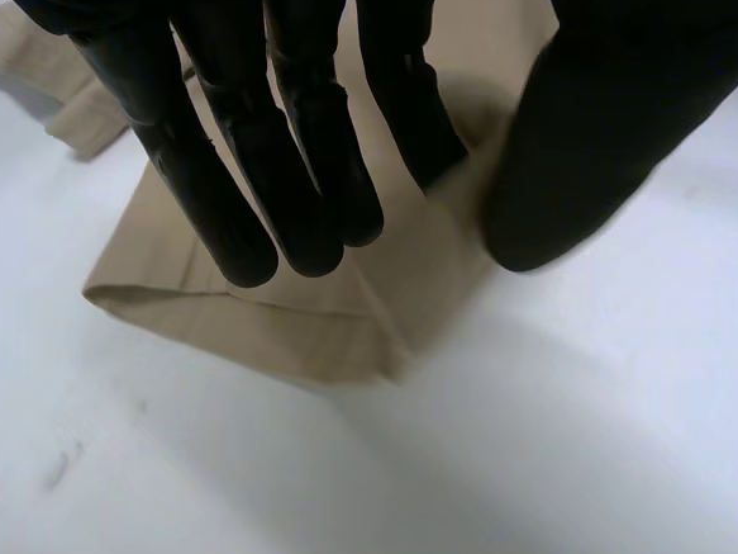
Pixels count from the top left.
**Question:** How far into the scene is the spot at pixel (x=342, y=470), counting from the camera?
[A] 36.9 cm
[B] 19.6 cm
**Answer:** B

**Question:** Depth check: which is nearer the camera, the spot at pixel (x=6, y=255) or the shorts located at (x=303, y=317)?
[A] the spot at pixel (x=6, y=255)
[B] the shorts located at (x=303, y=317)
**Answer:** B

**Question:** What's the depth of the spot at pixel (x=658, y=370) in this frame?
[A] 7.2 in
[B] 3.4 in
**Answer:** A

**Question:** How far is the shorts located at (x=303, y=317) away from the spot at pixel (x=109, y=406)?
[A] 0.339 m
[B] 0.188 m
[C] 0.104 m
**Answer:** C

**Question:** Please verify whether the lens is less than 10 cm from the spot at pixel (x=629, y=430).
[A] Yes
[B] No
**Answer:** B

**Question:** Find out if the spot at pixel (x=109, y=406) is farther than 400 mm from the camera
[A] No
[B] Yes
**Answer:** A

